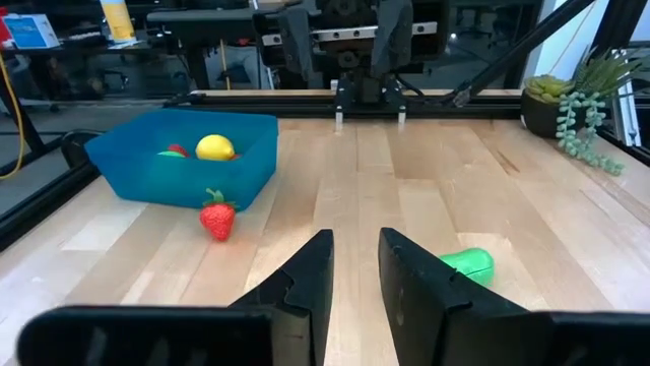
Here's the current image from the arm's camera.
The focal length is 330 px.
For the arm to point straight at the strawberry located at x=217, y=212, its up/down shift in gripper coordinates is 0.072 m down.
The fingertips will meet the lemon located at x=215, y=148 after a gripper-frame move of 0.148 m left, 0.039 m down and 0.296 m forward.
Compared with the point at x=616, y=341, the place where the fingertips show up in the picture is higher.
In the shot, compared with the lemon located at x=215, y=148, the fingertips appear lower.
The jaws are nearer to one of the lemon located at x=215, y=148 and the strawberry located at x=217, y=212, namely the strawberry.
